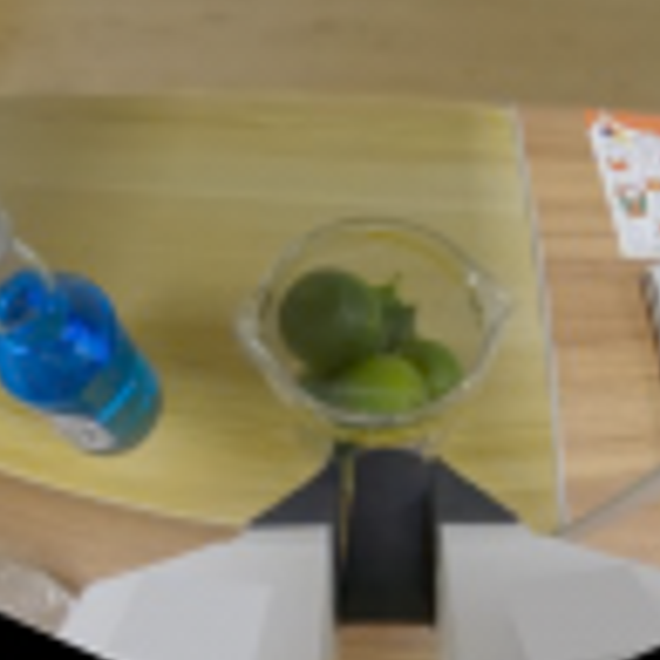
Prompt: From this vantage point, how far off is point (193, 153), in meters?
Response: Around 0.251 m.

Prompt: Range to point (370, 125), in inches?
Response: It's roughly 10.1 in from the lens.

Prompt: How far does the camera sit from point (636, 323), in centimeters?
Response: About 37.8 cm from the camera.

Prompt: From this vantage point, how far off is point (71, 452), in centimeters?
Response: About 18.4 cm from the camera.

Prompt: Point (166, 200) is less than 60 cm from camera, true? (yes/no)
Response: yes

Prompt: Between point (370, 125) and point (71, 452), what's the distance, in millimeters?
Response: 185 mm or so.

